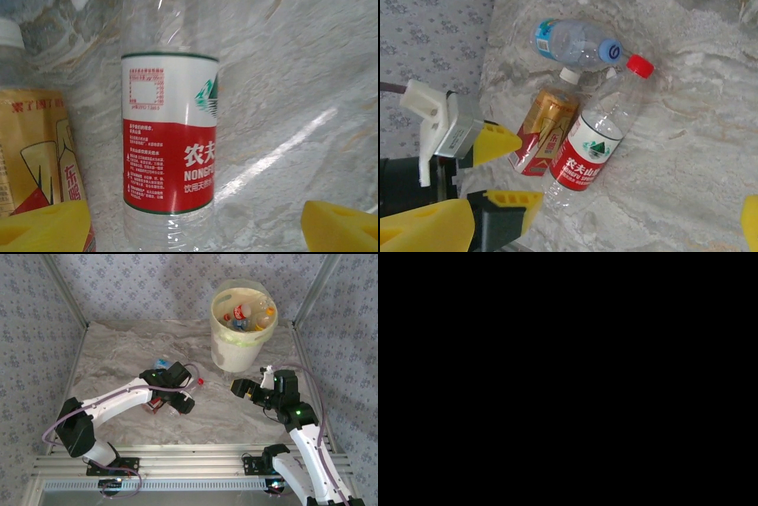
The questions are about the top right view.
(1) Identify whether the red-label bottle at (x=590, y=152) is left or right of the gripper in the image.
A) right
B) left
Solution: B
(2) Is the arm lined up on the blue-label bottle at (x=572, y=44), give or take 1.4 inches?
A) Yes
B) No
Solution: B
(3) How far away from the fingertips is the gold-label bottle at (x=544, y=131)?
A) 13.2 inches
B) 22.7 inches
Solution: A
